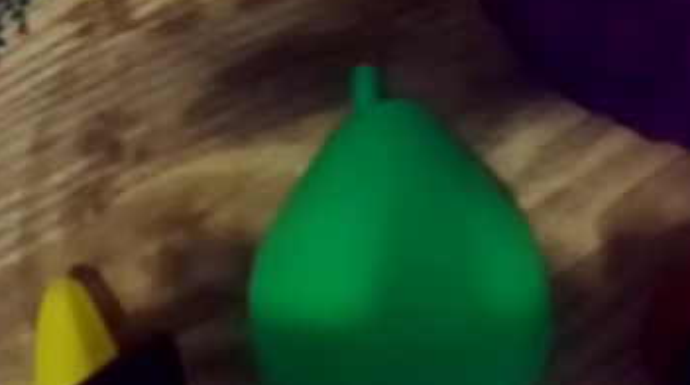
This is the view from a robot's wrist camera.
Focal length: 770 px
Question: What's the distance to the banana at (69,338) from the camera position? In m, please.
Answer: 0.180 m

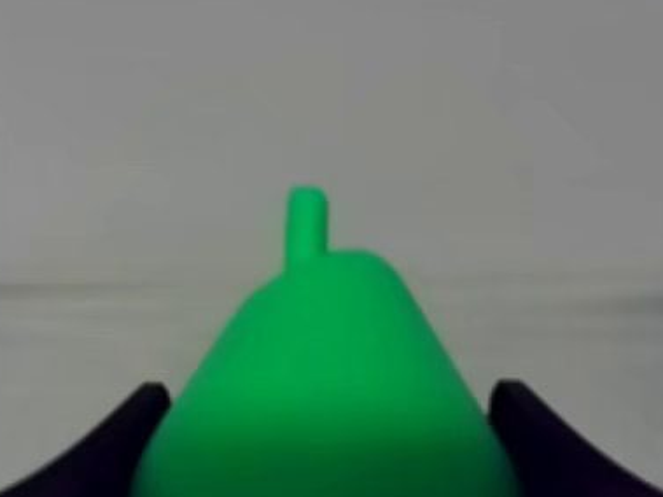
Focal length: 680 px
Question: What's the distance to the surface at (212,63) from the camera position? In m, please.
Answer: 0.389 m

